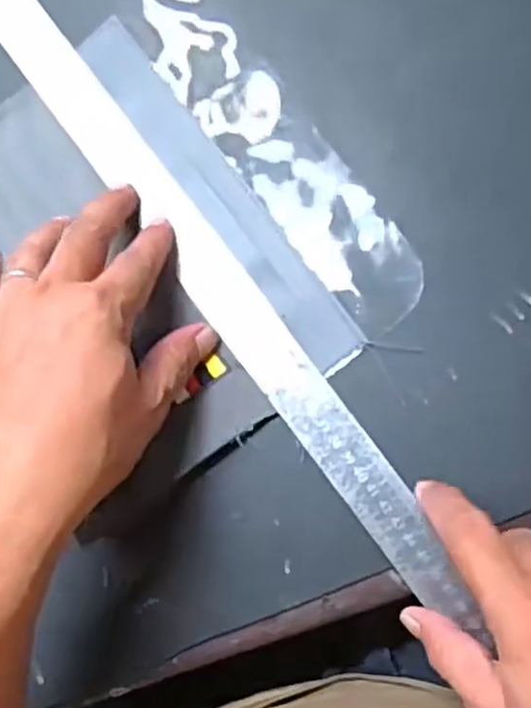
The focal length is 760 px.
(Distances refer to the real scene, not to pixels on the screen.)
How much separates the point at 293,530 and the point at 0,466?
14.6 centimetres

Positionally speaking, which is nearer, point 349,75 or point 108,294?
point 108,294

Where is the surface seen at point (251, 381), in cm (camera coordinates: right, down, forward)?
(-0.7, 1.5, 38.2)

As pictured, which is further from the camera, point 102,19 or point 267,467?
point 102,19

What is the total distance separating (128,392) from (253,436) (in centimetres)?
8.0

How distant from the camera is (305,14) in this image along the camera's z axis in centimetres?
41.6

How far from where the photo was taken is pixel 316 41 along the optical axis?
0.413 meters

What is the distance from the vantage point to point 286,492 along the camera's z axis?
0.371 metres

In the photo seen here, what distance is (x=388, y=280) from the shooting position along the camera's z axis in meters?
0.385

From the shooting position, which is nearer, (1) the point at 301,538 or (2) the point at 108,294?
(2) the point at 108,294

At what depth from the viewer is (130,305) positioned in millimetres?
337

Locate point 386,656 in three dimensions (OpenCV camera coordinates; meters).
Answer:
(0.068, 0.170, 0.404)

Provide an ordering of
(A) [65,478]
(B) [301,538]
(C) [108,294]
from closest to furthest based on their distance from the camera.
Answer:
(A) [65,478] < (C) [108,294] < (B) [301,538]

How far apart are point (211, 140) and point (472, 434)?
19.9 centimetres

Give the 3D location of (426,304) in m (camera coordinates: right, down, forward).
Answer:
(0.079, -0.022, 0.380)

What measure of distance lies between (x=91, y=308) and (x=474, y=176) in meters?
0.198

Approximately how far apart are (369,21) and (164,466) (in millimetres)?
244

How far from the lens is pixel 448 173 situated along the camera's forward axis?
39.2 centimetres

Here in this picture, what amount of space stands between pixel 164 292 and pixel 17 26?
6.51 inches

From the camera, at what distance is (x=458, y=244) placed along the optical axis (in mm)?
384

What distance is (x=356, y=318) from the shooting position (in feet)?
1.256

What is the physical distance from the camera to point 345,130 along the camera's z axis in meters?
0.404

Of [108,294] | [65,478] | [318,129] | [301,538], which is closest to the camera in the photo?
[65,478]
